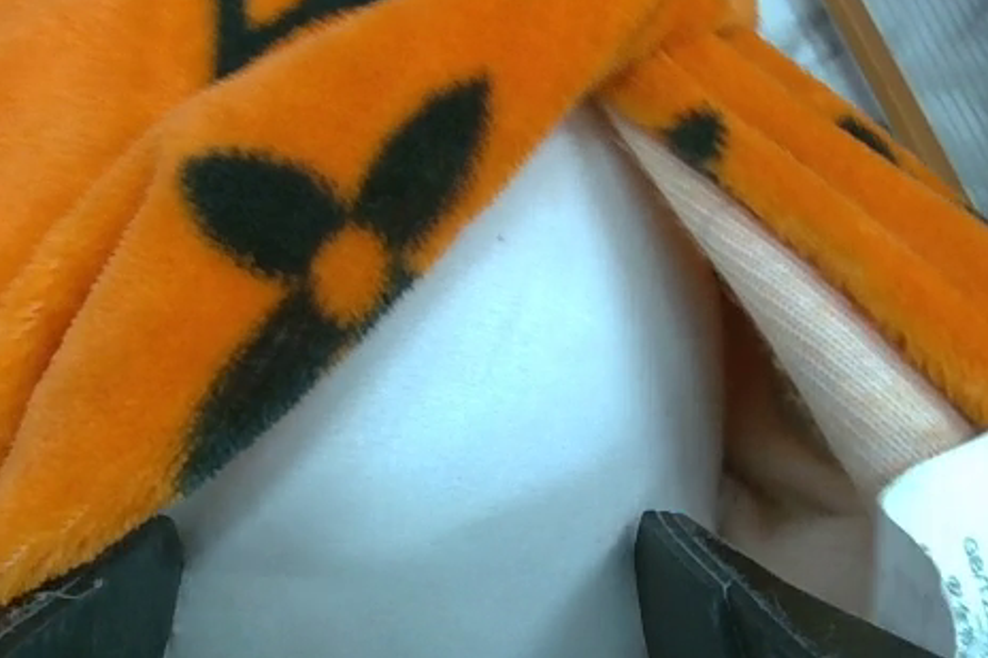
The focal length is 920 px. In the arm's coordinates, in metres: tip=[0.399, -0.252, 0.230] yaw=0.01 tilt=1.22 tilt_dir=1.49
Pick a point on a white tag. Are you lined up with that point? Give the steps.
White tag: at (969, 507)
Going straight down, the gripper lands at: (411, 533)
Gap right in the picture ≈ 0.062 m
Gap up in the picture ≈ -0.004 m
Picture right, in the arm's axes = (cos(yaw), sin(yaw)) = (cos(0.01), sin(0.01)) = (1.000, 0.010)
Picture up, in the arm's axes = (-sin(yaw), cos(yaw)) = (-0.010, 1.000)
Move = gap right × picture right + gap up × picture up = 0.062 × (1.000, 0.010) + (-0.004) × (-0.010, 1.000) = (0.062, -0.003) m
New position = tip + move = (0.399, -0.252) + (0.062, -0.003) = (0.461, -0.255) m
Distance to move = √(0.062² + (-0.003)²) = 0.062 m
Lined up (within 0.02 m)? 0.062 ≥ 0.02, so no
